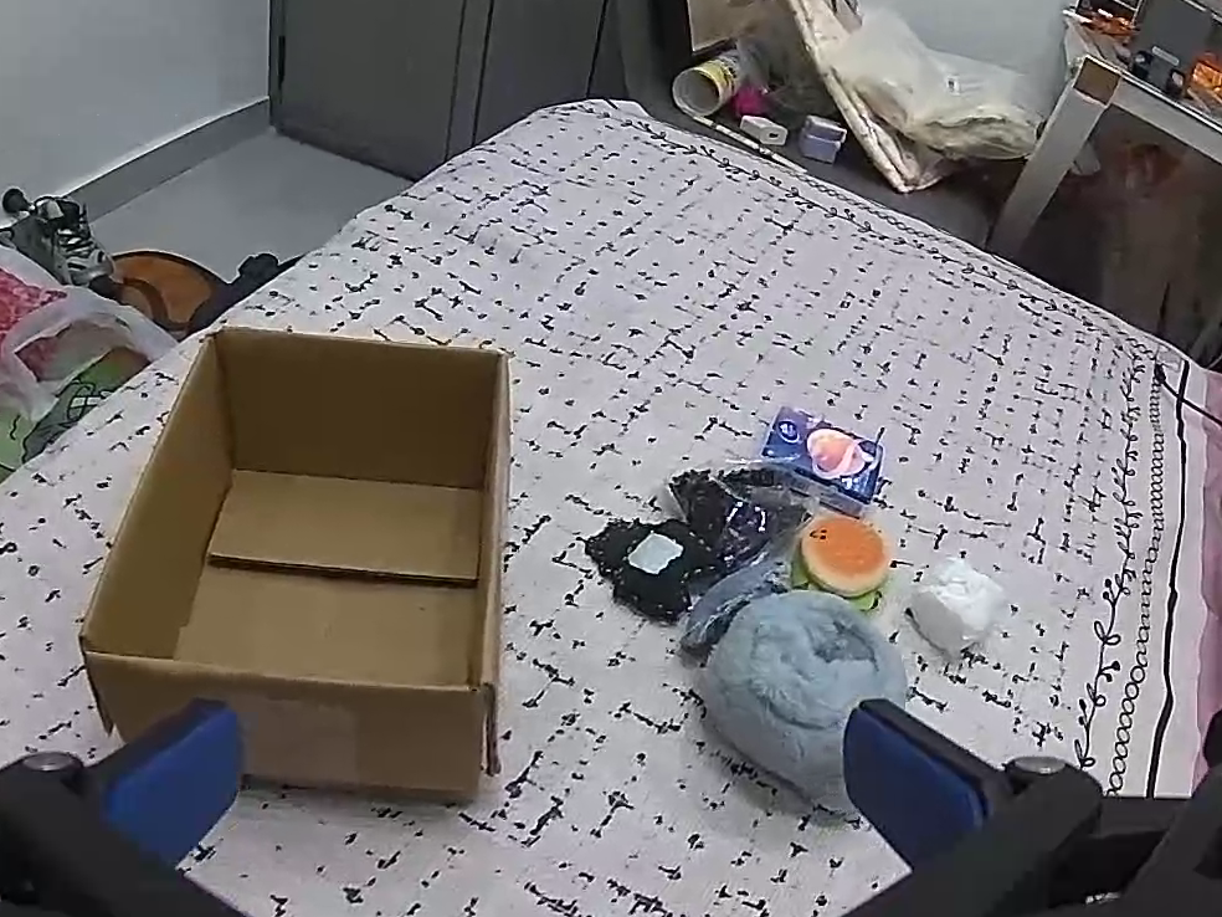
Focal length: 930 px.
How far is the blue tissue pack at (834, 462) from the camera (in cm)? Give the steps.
True span ≈ 7.2 cm
Endpoints: (768, 435), (878, 481)
Span in pixels = √((878 - 768)² + (481 - 435)²) = 119 px
Distance from the camera = focal length × true span / span in pixels = 930 × 7.2 / 119 = 56.3 cm
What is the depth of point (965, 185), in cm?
101.7
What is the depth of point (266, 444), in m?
0.49
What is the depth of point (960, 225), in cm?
94.1
